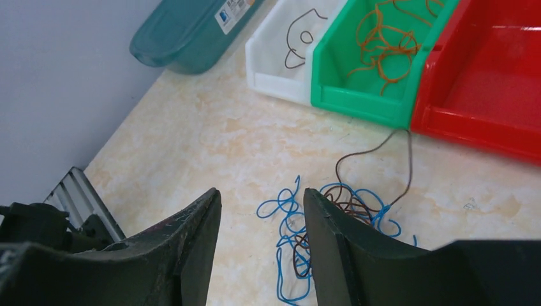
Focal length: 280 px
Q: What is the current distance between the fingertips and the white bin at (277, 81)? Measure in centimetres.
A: 25.9 cm
